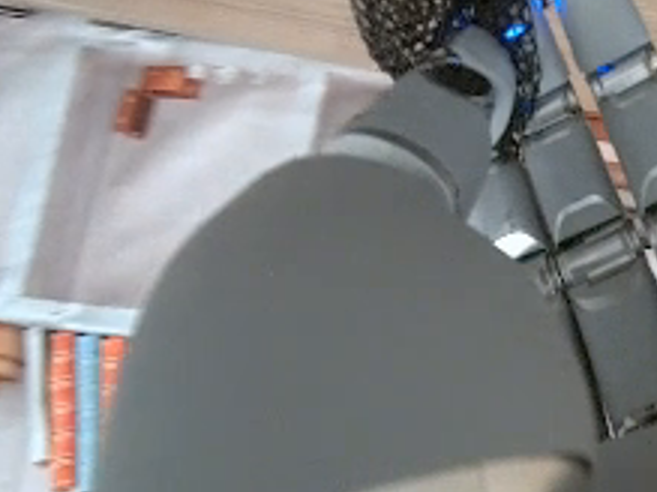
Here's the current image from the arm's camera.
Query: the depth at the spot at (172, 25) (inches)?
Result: Around 22.1 inches.
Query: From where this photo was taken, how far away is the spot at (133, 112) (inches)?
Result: Around 22.8 inches.
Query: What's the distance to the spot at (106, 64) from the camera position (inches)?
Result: Around 23.4 inches.
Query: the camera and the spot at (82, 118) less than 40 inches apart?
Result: Yes.
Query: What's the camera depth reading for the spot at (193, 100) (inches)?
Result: Around 22.3 inches.
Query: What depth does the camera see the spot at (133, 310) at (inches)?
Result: Around 21.5 inches.
